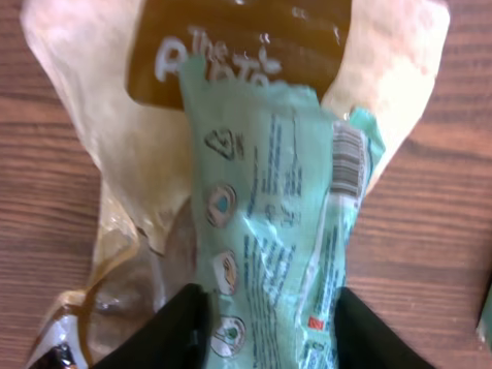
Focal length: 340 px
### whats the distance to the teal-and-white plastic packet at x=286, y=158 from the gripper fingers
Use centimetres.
4.1 cm

